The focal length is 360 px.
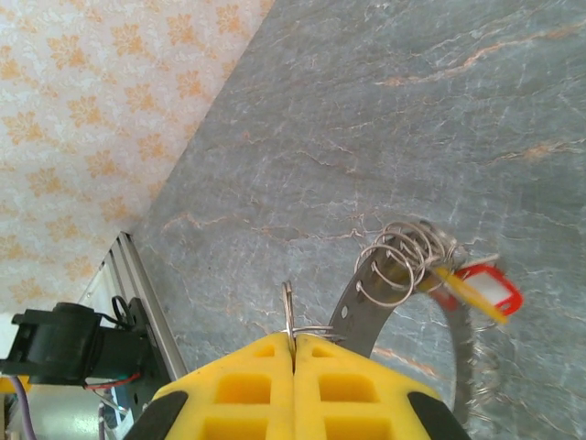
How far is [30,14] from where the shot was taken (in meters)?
0.526

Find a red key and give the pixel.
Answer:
[490, 291]

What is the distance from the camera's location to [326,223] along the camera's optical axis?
355 millimetres

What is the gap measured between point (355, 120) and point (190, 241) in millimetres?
294

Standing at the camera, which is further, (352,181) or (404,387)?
(352,181)

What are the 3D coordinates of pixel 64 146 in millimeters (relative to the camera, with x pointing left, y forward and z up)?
(402, 614, 122)

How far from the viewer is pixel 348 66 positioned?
1.393 ft

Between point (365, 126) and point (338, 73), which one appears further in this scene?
point (338, 73)

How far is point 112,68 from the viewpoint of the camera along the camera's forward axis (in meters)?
0.606

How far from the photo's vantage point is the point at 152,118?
673 millimetres

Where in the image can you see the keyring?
(350, 313)

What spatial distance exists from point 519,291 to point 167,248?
485mm

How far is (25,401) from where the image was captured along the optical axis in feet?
1.319

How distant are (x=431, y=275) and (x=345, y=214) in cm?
20.5

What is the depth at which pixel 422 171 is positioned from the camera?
30.2cm

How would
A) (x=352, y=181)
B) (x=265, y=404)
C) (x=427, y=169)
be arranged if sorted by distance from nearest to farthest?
(x=265, y=404) < (x=427, y=169) < (x=352, y=181)

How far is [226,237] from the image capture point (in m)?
0.462

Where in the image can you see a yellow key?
(466,289)

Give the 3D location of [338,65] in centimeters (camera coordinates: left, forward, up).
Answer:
(-5.1, 43.8, 18.6)

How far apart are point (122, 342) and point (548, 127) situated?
1.622 feet
